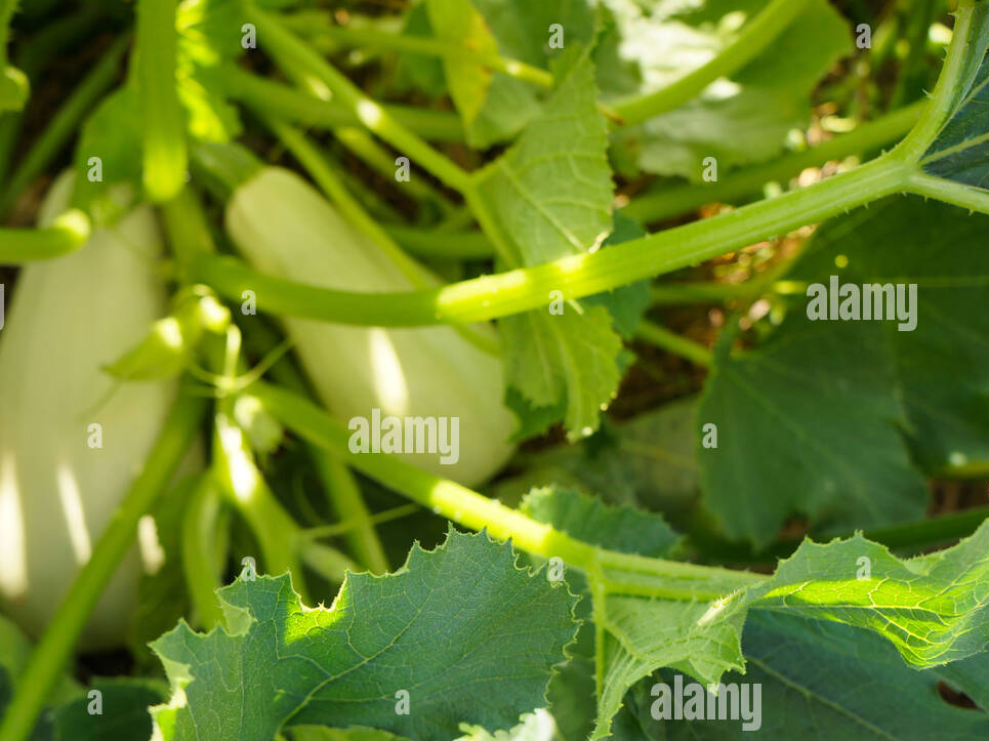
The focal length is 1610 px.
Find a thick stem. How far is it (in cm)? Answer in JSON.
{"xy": [568, 268], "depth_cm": 56.3}
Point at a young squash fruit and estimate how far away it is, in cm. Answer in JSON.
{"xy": [69, 423], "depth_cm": 74.3}
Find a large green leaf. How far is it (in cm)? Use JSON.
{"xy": [337, 680], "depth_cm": 55.2}
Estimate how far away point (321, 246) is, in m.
0.724
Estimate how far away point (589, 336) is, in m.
0.579
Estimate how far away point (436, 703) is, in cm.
56.7
